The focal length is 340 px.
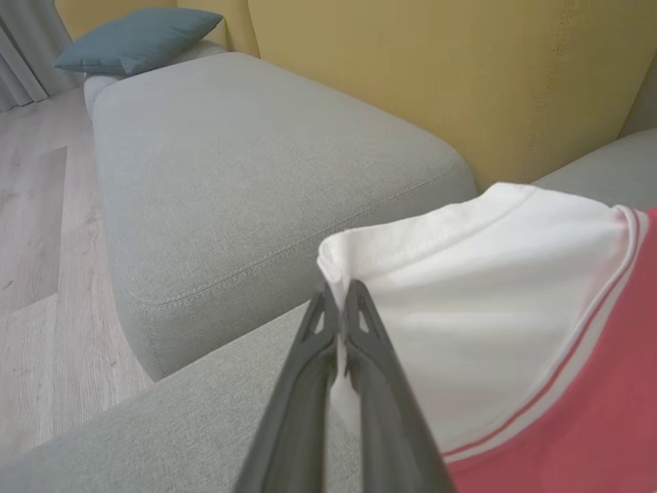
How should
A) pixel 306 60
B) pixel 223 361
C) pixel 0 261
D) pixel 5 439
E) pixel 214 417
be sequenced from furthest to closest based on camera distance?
1. pixel 0 261
2. pixel 306 60
3. pixel 5 439
4. pixel 223 361
5. pixel 214 417

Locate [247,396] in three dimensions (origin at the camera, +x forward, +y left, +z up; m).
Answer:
(0.241, 0.059, -0.110)

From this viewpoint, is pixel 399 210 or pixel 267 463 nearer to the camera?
pixel 267 463

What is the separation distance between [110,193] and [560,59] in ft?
2.273

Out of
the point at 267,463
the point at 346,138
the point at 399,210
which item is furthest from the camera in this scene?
the point at 346,138

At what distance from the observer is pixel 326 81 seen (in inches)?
35.67

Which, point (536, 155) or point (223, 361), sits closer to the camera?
point (223, 361)

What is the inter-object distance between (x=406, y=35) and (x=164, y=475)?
2.280 ft

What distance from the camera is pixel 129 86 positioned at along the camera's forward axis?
39.93 inches

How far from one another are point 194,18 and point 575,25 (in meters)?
1.337

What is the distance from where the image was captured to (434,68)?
57.1 cm

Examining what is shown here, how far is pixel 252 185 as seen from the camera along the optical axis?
1.572 feet

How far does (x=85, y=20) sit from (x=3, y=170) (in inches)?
39.29

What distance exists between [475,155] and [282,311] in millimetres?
420

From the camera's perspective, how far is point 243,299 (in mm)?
397

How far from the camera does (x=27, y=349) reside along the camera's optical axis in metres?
0.782

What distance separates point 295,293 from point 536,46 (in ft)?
1.455

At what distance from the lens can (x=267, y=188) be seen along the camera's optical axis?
47.1 cm

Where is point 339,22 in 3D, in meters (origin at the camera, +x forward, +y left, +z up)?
(0.754, -0.026, 0.499)

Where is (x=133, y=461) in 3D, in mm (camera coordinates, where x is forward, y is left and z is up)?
(219, 133, -146)

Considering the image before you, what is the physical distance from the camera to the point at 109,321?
812 millimetres

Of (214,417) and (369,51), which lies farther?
(369,51)

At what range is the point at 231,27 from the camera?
134.9cm
